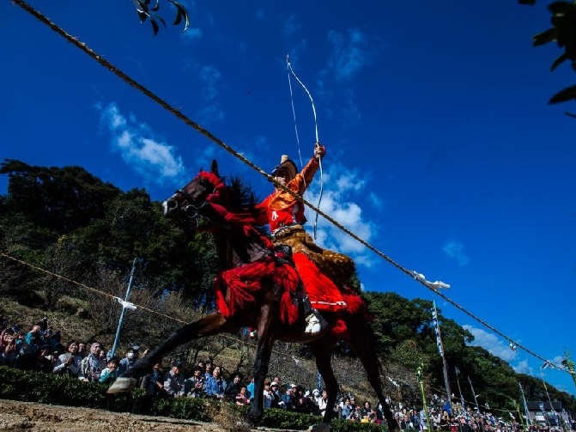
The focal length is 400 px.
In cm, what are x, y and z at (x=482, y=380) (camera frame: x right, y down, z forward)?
(2275, 1922, 4619)

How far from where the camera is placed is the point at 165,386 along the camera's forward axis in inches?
403

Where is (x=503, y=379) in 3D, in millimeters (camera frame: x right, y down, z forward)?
(27030, 20458, 49389)

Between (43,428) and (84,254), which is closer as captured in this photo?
(43,428)

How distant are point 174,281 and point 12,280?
1151 centimetres

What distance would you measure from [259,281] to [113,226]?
1242 inches

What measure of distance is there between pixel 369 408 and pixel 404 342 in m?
25.6

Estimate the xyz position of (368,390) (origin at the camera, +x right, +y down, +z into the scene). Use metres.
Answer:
(6.04, 13.02, 29.55)

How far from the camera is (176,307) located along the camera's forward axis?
78.6 feet

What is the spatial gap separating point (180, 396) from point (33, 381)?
3.42 m

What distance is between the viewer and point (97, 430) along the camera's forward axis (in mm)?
3454

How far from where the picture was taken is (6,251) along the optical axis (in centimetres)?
2033

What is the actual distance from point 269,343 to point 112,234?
99.8ft

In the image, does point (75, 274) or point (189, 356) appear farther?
point (75, 274)

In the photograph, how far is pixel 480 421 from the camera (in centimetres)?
2192

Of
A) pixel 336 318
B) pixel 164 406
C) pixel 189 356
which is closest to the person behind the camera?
pixel 336 318

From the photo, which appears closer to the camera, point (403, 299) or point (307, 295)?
point (307, 295)

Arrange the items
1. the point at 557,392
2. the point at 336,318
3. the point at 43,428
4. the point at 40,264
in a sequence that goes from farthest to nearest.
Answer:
the point at 557,392 → the point at 40,264 → the point at 336,318 → the point at 43,428

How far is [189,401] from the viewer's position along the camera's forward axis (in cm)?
890

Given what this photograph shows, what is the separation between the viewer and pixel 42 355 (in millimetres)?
9478

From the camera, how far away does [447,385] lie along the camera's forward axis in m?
25.1

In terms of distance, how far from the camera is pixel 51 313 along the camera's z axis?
822 inches

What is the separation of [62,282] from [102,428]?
2201cm
